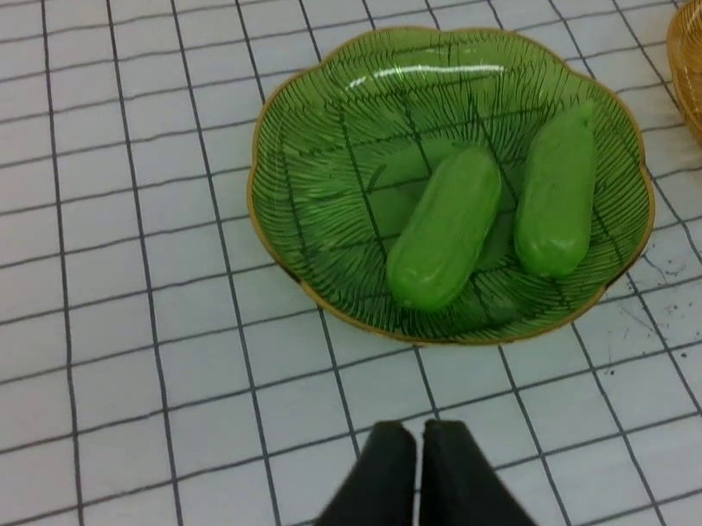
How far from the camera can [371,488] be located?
0.303 ft

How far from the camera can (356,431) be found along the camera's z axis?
1.405 ft

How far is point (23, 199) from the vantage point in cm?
52.4

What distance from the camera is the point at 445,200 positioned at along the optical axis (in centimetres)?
45.4

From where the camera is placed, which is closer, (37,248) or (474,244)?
(474,244)

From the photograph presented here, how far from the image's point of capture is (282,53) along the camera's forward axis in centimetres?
59.4

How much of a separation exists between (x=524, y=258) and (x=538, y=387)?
76 mm

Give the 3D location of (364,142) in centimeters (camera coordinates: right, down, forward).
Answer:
(1.0, -8.3, 54.0)

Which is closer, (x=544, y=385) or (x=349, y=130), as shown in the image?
(x=544, y=385)

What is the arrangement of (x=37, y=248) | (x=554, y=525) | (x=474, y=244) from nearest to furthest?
(x=554, y=525) → (x=474, y=244) → (x=37, y=248)

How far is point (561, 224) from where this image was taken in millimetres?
446

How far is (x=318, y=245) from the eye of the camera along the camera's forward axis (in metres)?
0.493

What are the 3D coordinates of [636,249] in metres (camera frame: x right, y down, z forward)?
(0.164, -0.008, 0.441)

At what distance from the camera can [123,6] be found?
2.053 feet

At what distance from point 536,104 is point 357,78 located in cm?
12.4

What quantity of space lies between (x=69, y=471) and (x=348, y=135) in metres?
0.274

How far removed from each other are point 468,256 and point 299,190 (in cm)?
12.9

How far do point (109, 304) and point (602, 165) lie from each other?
1.053ft

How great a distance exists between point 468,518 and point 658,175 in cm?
48.5

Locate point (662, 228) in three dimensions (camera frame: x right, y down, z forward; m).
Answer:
(0.201, -0.022, 0.495)

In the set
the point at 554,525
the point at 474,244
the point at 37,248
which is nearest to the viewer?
the point at 554,525

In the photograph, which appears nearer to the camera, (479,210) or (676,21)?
(479,210)

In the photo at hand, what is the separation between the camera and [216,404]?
440 mm
